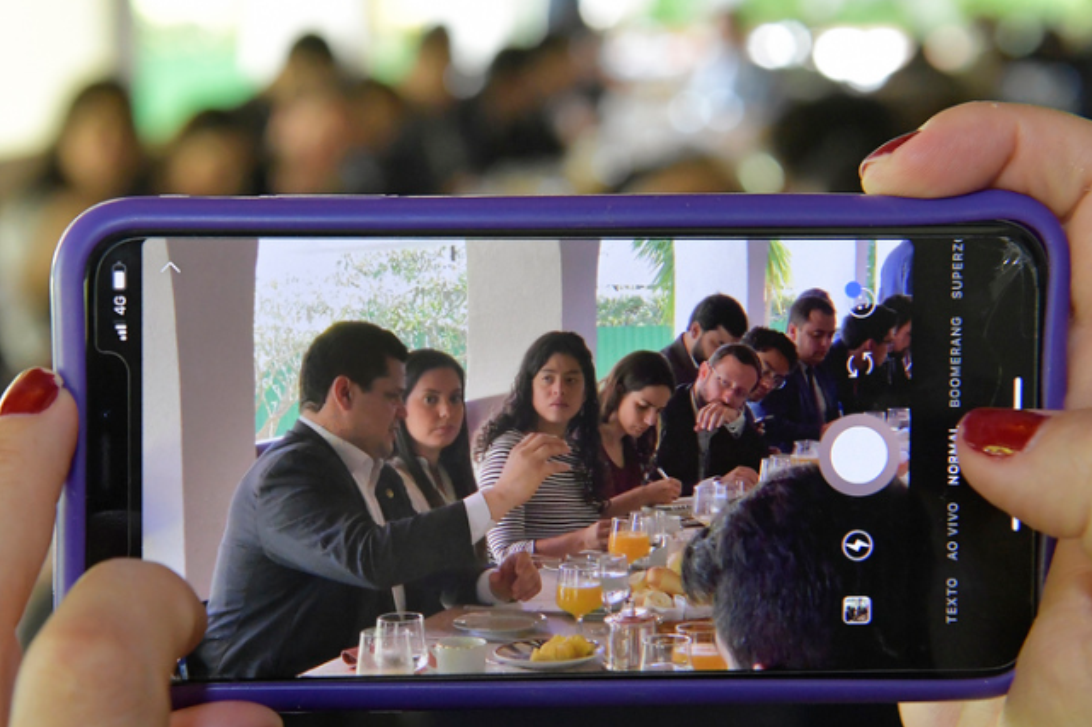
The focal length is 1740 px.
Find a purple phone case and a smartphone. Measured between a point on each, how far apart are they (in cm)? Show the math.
Purple phone case: at (530, 218), depth ≈ 26.0 cm
Smartphone: at (482, 302), depth ≈ 25.9 cm
Difference across the image ≈ 1.4 cm
Depth difference = 26.0 - 25.9 = 0.1 cm
Straight-line distance = √(difference across the image² + depth difference²) = √(1.4² + 0.1²) = 1.4 cm
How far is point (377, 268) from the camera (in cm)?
25.9
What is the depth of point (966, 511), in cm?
26.8
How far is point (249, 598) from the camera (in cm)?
25.7
